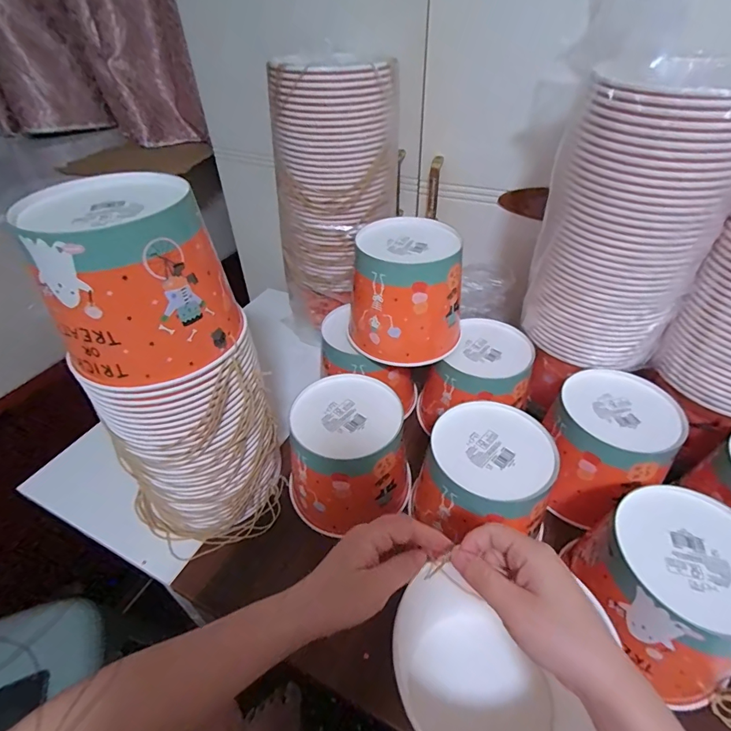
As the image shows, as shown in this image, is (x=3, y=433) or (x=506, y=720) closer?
(x=506, y=720)

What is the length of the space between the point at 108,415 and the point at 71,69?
1216 mm

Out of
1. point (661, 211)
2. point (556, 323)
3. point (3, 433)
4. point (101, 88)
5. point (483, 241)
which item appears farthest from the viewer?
point (101, 88)

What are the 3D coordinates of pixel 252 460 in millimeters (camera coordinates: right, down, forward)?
(-131, 110, 481)

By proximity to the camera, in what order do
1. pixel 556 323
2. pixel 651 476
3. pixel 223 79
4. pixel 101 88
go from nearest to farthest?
pixel 651 476, pixel 556 323, pixel 223 79, pixel 101 88

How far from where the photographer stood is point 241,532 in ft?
1.681

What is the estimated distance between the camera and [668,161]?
37.2 cm

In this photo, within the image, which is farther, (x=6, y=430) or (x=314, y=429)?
(x=6, y=430)

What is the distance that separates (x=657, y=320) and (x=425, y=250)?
0.280 metres

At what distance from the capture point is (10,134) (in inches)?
45.69

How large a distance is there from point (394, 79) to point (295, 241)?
25.6 cm

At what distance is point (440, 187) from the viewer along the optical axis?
0.665 metres

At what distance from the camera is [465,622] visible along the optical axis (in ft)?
1.392

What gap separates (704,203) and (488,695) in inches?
19.49

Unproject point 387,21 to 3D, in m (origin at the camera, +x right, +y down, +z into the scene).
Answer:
(0.059, -0.931, 1.129)

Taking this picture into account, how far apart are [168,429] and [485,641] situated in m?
0.374

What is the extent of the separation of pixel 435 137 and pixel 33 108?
3.678 ft

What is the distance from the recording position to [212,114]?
90.0 cm

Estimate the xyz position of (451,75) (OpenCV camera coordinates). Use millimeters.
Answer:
(122, -412, 593)

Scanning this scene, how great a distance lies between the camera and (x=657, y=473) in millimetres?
451

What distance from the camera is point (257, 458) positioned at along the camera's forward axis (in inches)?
19.23

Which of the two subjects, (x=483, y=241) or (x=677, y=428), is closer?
(x=677, y=428)

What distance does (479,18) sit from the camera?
551mm
